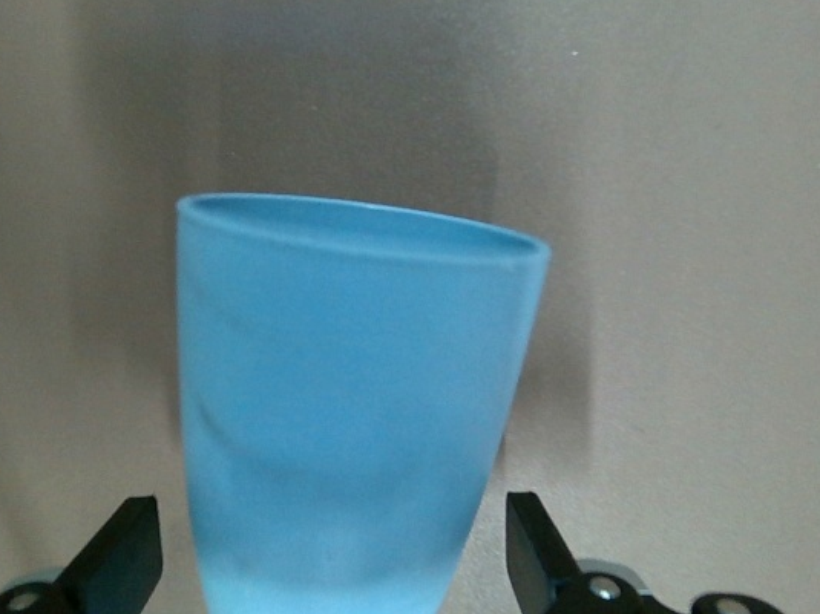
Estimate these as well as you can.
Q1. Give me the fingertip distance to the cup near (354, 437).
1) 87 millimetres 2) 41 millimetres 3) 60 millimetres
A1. 2)

